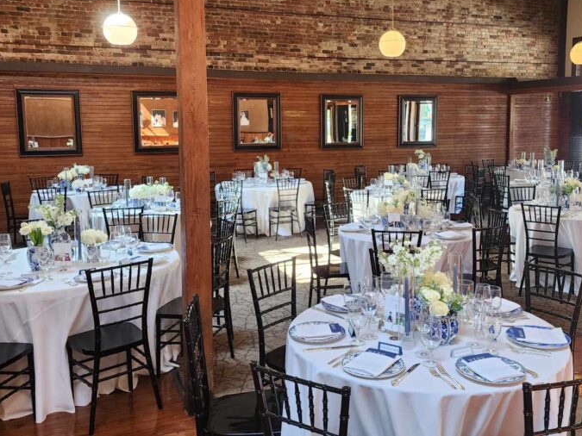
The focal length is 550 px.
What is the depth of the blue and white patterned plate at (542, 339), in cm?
284.1
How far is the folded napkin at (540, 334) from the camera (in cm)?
288.7
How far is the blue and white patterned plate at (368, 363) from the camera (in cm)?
251.8
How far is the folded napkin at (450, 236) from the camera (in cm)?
549.4
